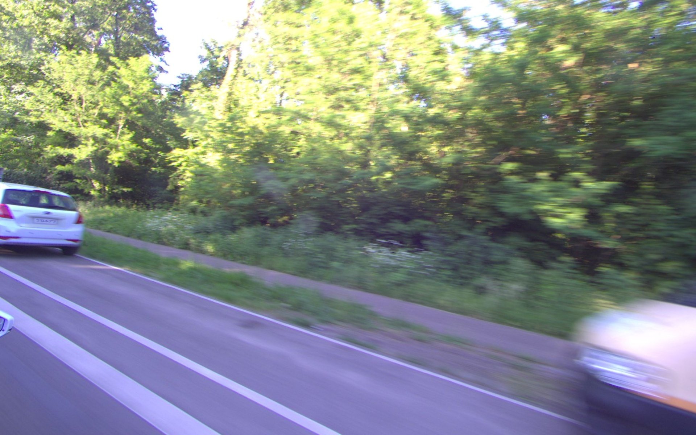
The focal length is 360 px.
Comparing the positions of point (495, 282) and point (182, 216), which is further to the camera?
point (182, 216)

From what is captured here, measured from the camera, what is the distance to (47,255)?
8.35m

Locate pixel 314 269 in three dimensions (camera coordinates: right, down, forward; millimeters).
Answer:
(-1028, 1175, 10321)

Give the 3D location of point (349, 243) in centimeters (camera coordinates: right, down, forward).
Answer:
(2, 48, 1120)

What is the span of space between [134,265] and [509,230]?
34.5 ft

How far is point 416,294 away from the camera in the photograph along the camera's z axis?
873 cm

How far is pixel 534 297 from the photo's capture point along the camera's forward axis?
27.0 ft

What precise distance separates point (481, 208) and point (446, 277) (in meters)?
3.03

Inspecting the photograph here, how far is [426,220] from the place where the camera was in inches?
509

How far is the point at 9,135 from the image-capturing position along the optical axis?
87.0ft

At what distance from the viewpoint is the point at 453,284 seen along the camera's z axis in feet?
30.3

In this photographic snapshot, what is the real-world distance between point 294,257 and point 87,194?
993 inches

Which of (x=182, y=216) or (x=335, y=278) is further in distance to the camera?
(x=182, y=216)

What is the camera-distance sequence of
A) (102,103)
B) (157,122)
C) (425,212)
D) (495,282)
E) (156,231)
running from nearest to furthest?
(495,282) < (425,212) < (156,231) < (102,103) < (157,122)

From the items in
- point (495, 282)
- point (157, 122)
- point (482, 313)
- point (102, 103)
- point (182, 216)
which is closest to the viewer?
point (482, 313)

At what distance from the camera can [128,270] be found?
814 cm

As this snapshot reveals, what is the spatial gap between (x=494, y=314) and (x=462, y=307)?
2.28ft

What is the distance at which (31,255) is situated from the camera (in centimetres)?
820

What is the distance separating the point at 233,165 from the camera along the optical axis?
13283 millimetres

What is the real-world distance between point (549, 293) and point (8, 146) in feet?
118

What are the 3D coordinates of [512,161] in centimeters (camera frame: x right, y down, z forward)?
(515, -201, 1131)

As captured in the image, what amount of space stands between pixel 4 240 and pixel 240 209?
7.42m

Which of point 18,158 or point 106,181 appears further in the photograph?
point 18,158
